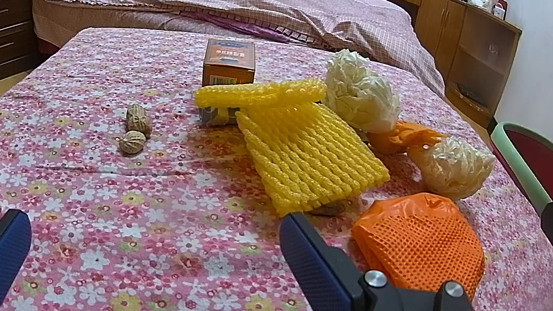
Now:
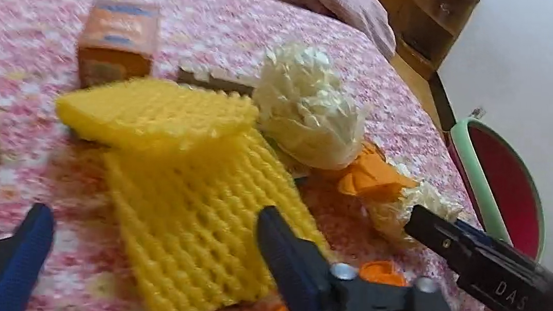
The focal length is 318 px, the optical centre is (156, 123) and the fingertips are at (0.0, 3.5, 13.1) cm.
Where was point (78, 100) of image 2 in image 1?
[211, 88]
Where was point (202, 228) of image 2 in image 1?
[301, 151]
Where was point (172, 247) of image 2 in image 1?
[285, 159]
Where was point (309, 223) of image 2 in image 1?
[369, 152]
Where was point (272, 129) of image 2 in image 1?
[337, 109]
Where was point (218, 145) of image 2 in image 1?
[305, 109]
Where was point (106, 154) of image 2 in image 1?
[237, 112]
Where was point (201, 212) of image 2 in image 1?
[300, 143]
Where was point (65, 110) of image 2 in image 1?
[203, 94]
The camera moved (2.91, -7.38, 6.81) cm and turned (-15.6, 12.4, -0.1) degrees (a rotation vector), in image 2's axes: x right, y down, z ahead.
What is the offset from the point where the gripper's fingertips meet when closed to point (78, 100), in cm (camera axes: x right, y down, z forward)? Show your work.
Same point in image 1: (211, 88)
Lens distortion: small
Corrected for the turn = (211, 88) rotated by (15.6, -12.4, 0.1) degrees = (143, -4)
Shift in y = -4 - 100 = -104 px
Pixels from centre = -4 - 123 = -127 px
Depth = (focal length * move down - pixels from centre * move ahead) / shift = (318 * (-7.38) - (-127) * 6.81) / (-104) = (-2346.84 - (-864.87)) / (-104) = -1481.97 / (-104) = 14.2 cm
Right of the camera = (x - centre x) * depth / focal length = (78 - 156) * 14.2 / 318 = -3.5 cm
Down from the camera = (y - centre y) * depth / focal length = (100 - 123) * 14.2 / 318 = -1.0 cm
From the fingertips = (right, down, depth) - fingertips = (-3.5, -1.0, 14.2) - (0.0, 3.5, 13.1) = (-3.5, -4.5, 1.1) cm
Between the fingers? no
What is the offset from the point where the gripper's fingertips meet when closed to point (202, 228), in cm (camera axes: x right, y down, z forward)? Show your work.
Same point in image 1: (301, 151)
Lens distortion: large, but it has little effect on this depth
Corrected for the turn = (301, 151) rotated by (15.6, -12.4, 0.1) degrees = (225, 65)
Shift in y = 65 - 228 = -163 px
Pixels from centre = 65 - 123 = -58 px
Depth = (focal length * move down - pixels from centre * move ahead) / shift = (318 * (-7.38) - (-58) * 6.81) / (-163) = (-2346.84 - (-394.98)) / (-163) = -1951.86 / (-163) = 12.0 cm
Right of the camera ~ 1.8 cm
Down from the camera ~ 4.1 cm
From the fingertips = (right, down, depth) - fingertips = (1.8, 4.1, 12.0) - (0.0, 3.5, 13.1) = (1.8, 0.6, -1.1) cm
Between the fingers? yes
